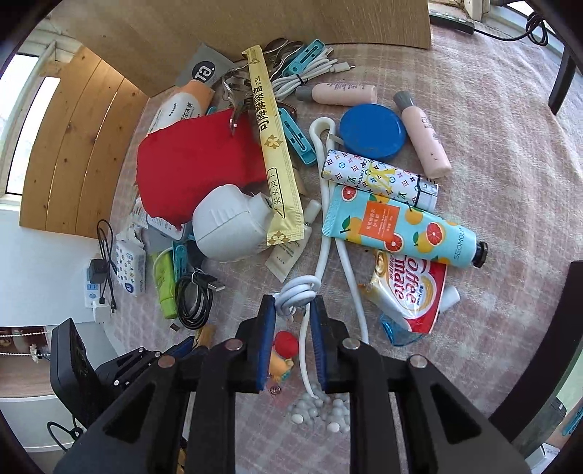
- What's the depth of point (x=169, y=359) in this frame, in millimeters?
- It's 66 mm away.
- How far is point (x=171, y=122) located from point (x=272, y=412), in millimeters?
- roughly 329 mm
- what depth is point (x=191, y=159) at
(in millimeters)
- The depth is 163 mm.
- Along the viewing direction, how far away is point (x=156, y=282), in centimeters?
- Somewhere near 24.5 cm.
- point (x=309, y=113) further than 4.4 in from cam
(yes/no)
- Yes
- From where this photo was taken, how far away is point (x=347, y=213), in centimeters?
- It's 15.0 cm away.
